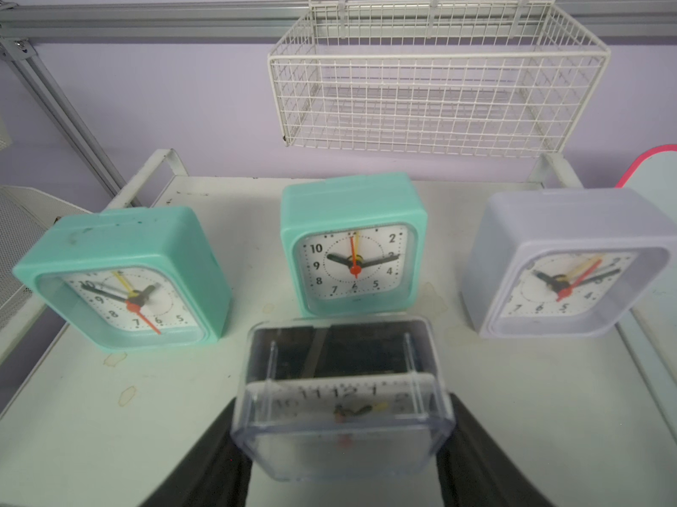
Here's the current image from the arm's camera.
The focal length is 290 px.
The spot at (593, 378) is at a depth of 12.8 cm.
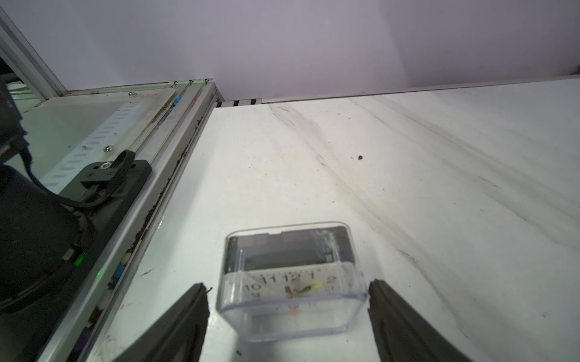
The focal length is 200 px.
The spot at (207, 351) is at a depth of 11.2 cm.
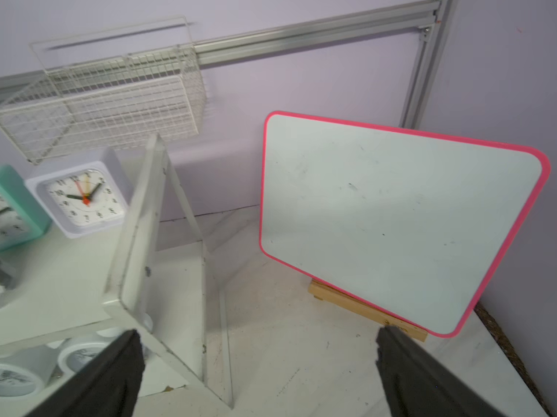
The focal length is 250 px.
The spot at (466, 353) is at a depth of 44.2 cm.
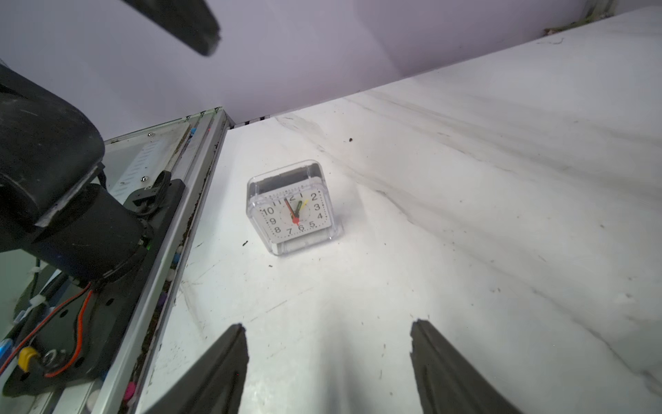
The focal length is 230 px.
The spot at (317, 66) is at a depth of 43.4 cm.
